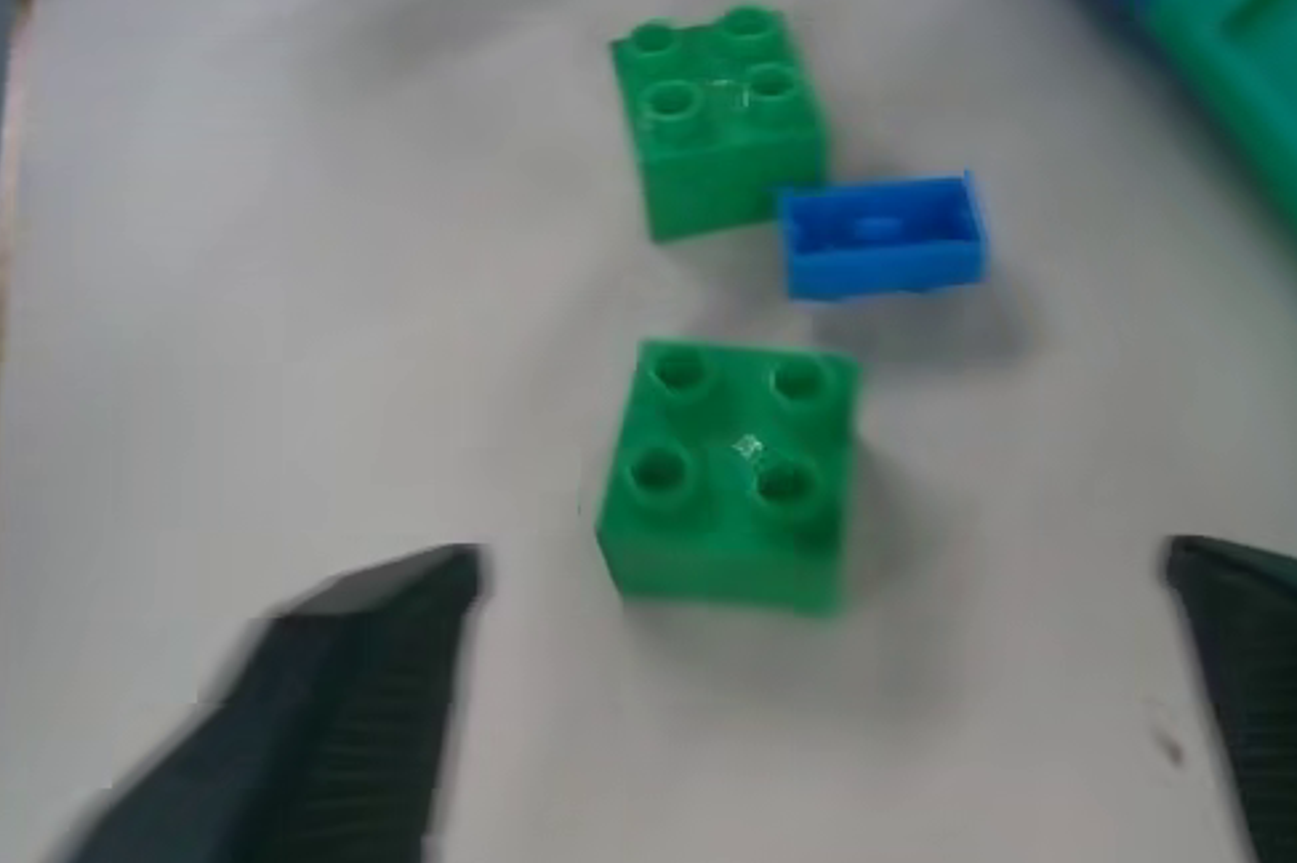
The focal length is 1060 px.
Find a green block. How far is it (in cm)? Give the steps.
Position in the image: (725, 123)
Edge pixels: (704, 24), (746, 222)
Size in pixels = sqrt((746 - 704)^2 + (222 - 24)^2) = 202 px
True size: about 3.5 cm
Distance = focal length * true size / size in pixels = 1060 * 3.5 / 202 = 18.4 cm
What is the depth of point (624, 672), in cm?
14.9
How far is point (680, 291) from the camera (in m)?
0.180
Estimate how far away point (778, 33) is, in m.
0.176
